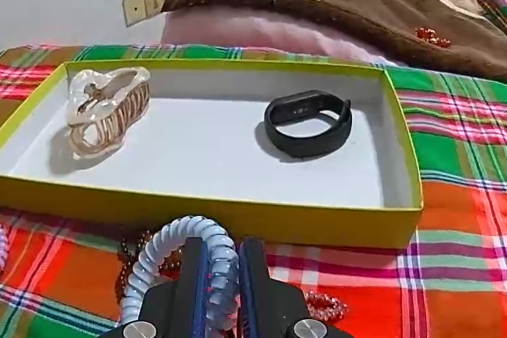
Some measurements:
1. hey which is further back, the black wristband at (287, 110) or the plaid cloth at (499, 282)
the black wristband
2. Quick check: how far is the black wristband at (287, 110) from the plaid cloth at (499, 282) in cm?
about 18.8 cm
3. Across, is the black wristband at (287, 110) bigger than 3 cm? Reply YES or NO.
YES
